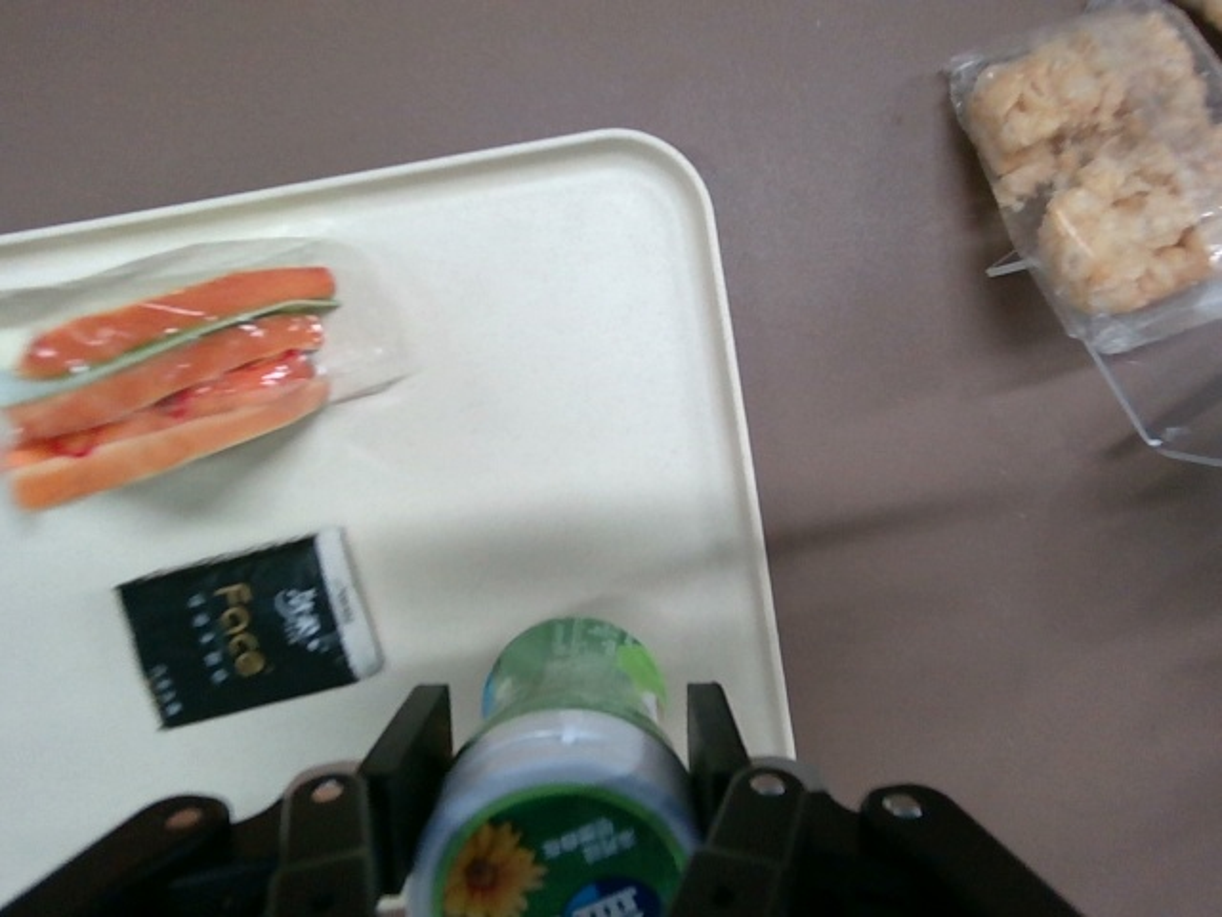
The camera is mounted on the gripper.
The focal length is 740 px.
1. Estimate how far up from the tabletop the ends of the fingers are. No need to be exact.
12 centimeters
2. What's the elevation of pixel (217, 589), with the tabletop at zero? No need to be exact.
3 centimeters
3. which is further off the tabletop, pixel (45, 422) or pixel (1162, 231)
pixel (45, 422)
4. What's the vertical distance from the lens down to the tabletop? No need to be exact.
27 centimeters
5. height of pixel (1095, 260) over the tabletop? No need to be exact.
5 centimeters
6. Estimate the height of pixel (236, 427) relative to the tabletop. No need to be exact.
5 centimeters
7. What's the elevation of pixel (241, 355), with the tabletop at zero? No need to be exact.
4 centimeters
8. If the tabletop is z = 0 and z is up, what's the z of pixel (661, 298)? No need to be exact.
0 centimeters
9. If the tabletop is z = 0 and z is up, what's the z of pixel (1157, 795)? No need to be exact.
0 centimeters
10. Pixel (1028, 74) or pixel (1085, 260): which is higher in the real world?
pixel (1085, 260)
